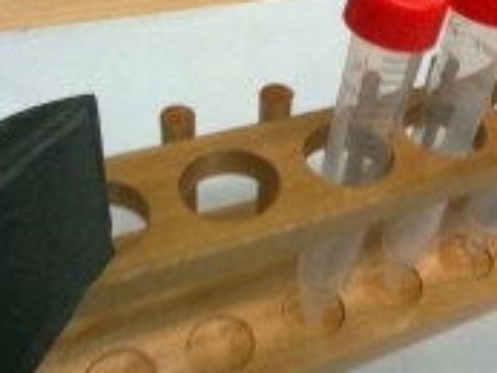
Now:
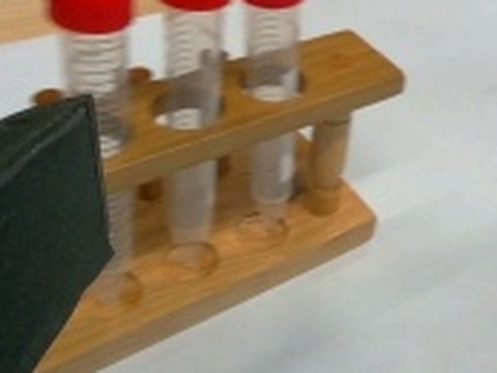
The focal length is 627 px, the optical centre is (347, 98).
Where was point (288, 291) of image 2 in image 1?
[488, 327]
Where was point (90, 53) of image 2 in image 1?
[389, 70]
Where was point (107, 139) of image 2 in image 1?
[368, 159]
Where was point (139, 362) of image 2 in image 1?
out of view
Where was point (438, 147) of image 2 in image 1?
out of view
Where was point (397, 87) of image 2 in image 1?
out of view
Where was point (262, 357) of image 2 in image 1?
out of view
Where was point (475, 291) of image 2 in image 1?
out of view
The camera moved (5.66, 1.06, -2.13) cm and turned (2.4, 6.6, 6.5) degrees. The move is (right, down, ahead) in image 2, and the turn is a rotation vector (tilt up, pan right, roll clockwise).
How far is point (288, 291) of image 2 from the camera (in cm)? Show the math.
In image 1: (488, 327)
Lens distortion: small
Without the rotation = (488, 327) rotated by (-2.4, -6.6, -6.5) degrees = (442, 339)
Parallax in x = 442 − 288 = 154 px
Pixels from centre = 442 − 347 = 95 px
Depth = (focal length × move right − pixels from centre × move ahead) ÷ parallax = (627 × 5.66 − 95 × (-2.13)) ÷ 154 = (3548.82 − (-202.35)) ÷ 154 = 3751.17 ÷ 154 = 24.4 cm
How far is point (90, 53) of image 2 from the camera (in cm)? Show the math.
In image 1: (389, 70)
Lens distortion: small
Without the rotation = (389, 70) rotated by (-2.4, -6.6, -6.5) degrees = (315, 96)
Parallax in x = 315 − 90 = 225 px
Pixels from centre = 315 − 347 = -32 px
Depth = (focal length × move right − pixels from centre × move ahead) ÷ parallax = (627 × 5.66 − (-32) × (-2.13)) ÷ 225 = (3548.82 − 68.16) ÷ 225 = 3480.66 ÷ 225 = 15.5 cm
